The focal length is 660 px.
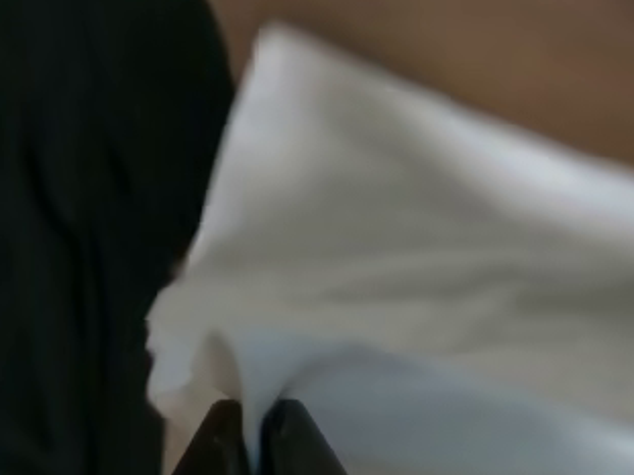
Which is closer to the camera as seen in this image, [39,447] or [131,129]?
[39,447]

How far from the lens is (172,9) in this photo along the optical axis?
0.38 metres

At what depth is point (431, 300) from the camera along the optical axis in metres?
0.34

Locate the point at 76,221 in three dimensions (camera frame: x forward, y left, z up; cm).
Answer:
(32.9, 12.3, 0.8)

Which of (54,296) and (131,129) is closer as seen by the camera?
(54,296)

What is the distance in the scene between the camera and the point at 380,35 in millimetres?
413

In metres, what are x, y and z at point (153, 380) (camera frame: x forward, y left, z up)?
(0.327, 0.081, -0.071)

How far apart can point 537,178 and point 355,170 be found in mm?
107

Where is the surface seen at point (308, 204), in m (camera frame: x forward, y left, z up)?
(0.356, 0.005, 0.018)

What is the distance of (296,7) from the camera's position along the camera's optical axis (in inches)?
16.12

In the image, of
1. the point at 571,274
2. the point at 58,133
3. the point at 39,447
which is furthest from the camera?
the point at 571,274

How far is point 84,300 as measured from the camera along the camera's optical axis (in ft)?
1.06

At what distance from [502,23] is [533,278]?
0.17 metres

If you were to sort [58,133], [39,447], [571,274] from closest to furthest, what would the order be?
[39,447]
[58,133]
[571,274]

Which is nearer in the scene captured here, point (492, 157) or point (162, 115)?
point (162, 115)

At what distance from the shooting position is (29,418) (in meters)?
0.31

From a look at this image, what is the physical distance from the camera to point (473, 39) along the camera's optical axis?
422 millimetres

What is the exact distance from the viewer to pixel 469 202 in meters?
0.38

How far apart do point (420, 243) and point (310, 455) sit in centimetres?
28.7

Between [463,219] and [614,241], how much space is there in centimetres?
8.7

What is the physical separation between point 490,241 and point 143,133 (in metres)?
0.20

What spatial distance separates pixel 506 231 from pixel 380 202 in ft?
0.24

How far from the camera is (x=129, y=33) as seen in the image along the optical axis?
365 millimetres
